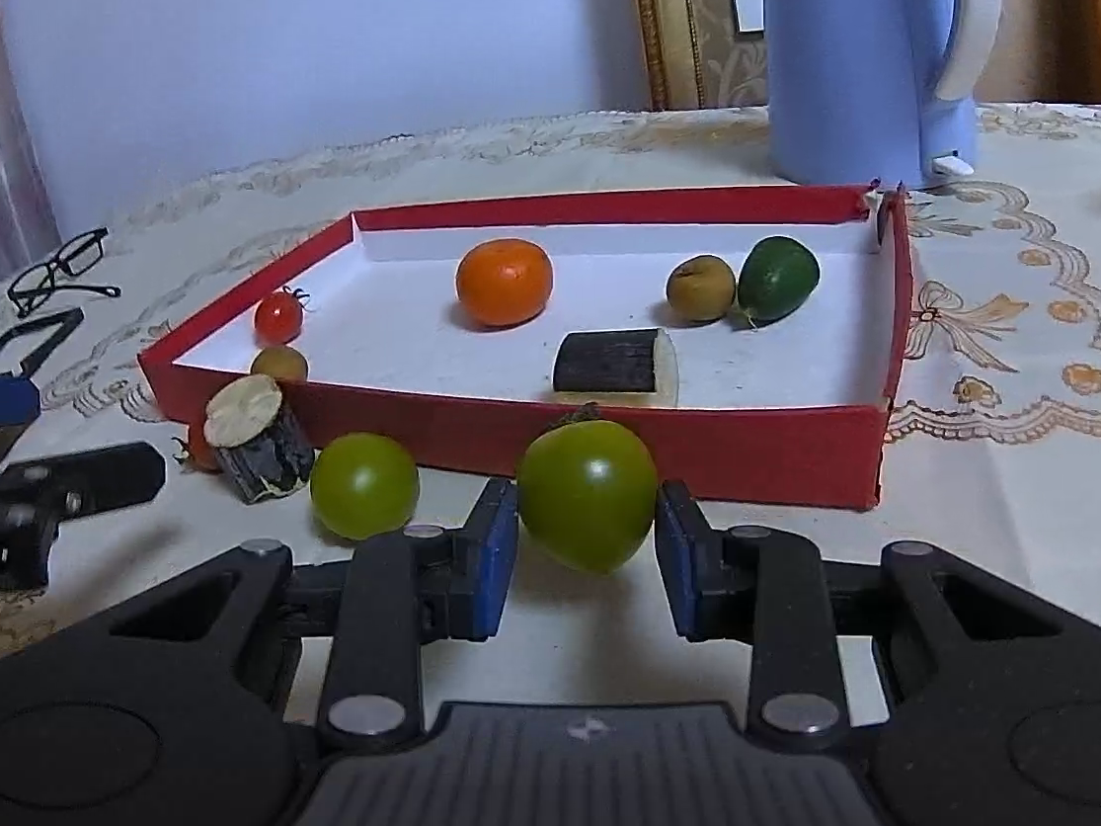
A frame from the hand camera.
(1) Who's farther from the camera here, the round green tomato at (587, 495) or the orange mandarin at (503, 283)?
Solution: The orange mandarin
(2) How far back from the lens is the cream embroidered tablecloth at (1088, 552)?
Solution: 0.16 metres
(3) which one closer to camera, the small red cherry tomato at (278, 317) or the brownish round fruit at (700, 288)?
Solution: The brownish round fruit
(4) Grasp planning: width of the brownish round fruit at (700, 288)?
Solution: 0.03 metres
(5) Report the depth value at the blue electric kettle at (876, 9).
Solution: 0.39 metres
